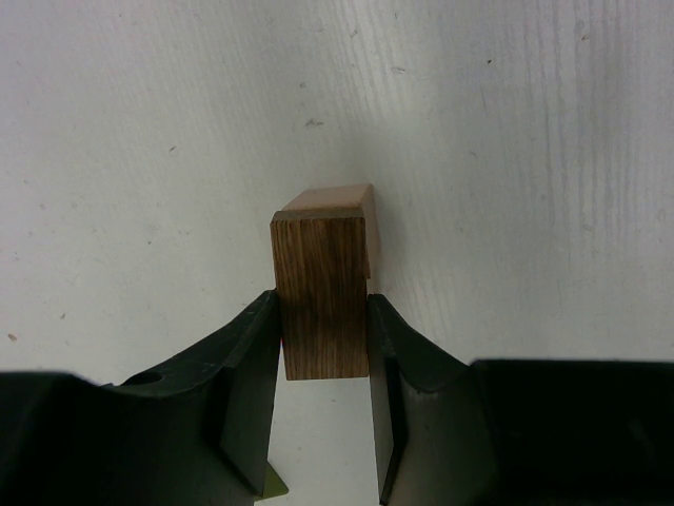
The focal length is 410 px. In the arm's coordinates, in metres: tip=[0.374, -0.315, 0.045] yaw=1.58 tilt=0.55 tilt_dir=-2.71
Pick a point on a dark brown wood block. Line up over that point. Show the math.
Dark brown wood block: pixel (319, 275)
Where the gripper would land: (321, 324)
Error right in the image ≈ 0.001 m
Error up in the image ≈ 0.022 m
Image right, in the arm's axes = (cos(yaw), sin(yaw)) = (cos(1.58), sin(1.58)) = (-0.009, 1.000)
Image up, in the arm's axes = (-sin(yaw), cos(yaw)) = (-1.000, -0.009)
Move = error right · image right + error up · image up = 0.001 · (-0.009, 1.000) + 0.022 · (-1.000, -0.009) = (-0.022, 0.001) m
Target = tip + move = (0.374, -0.315) + (-0.022, 0.001) = (0.352, -0.314) m
Length of the move = √((-0.022)² + 0.001²) = 0.022 m
Lined up before moving (within 0.02 m)? 0.022 ≥ 0.02, so no
